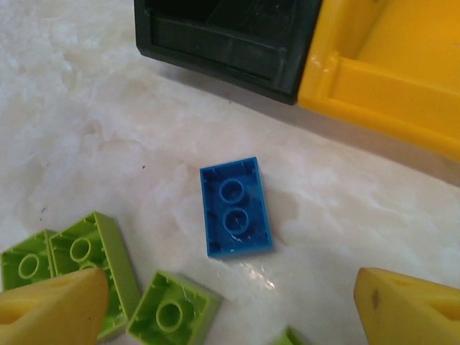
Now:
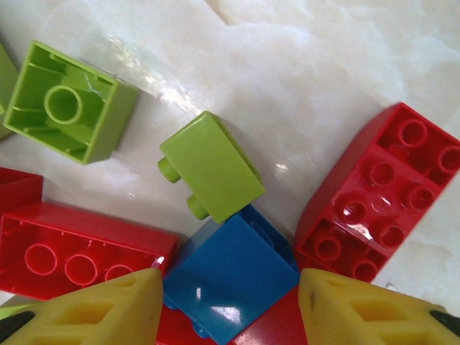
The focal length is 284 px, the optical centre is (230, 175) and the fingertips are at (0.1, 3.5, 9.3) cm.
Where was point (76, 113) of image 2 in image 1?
[177, 322]
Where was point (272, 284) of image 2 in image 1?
out of view
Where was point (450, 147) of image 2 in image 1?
out of view
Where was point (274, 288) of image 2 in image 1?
out of view
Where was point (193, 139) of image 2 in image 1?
out of view
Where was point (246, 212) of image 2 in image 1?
out of view
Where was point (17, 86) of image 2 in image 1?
[140, 303]
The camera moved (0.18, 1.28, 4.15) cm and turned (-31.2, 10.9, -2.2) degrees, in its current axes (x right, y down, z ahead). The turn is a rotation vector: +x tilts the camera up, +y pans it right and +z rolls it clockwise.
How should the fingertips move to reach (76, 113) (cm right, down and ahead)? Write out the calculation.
In image 1: (177, 322)
Lens distortion: small
Without the rotation = (177, 322) rotated by (31.2, -10.9, 2.2) degrees = (124, 156)
Parallax in x = 124 − 76 = 48 px
Pixels from centre = 124 − 230 = -106 px
Depth = (focal length × move right − pixels from centre × move ahead) ÷ parallax = (284 × 0.18 − (-106) × 4.15) ÷ 48 = (51.12 − (-439.9)) ÷ 48 = 491.02 ÷ 48 = 10.2 cm
Right of the camera = (x − centre x) × depth ÷ focal length = (76 − 230) × 10.2 ÷ 284 = -5.5 cm
Down from the camera = (y − centre y) × depth ÷ focal length = (113 − 175) × 10.2 ÷ 284 = -2.2 cm
Offset = (right, down, depth) − fingertips = (-5.5, -2.2, 10.2) − (0.1, 3.5, 9.3) = (-5.6, -5.7, 0.9) cm
Between the fingers? no
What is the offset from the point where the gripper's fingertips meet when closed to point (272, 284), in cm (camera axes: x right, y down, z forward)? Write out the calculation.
In image 1: out of view, so can't triangulate
Depth by eye ≈ 9.9 cm
Right of the camera = (x − centre x) × depth ÷ focal length = (272 − 230) × 9.9 ÷ 284 = 1.5 cm
Down from the camera = (y − centre y) × depth ÷ focal length = (284 − 175) × 9.9 ÷ 284 = 3.8 cm
Offset = (right, down, depth) − fingertips = (1.5, 3.8, 9.9) − (0.1, 3.5, 9.3) = (1.4, 0.3, 0.6) cm
Between the fingers? yes
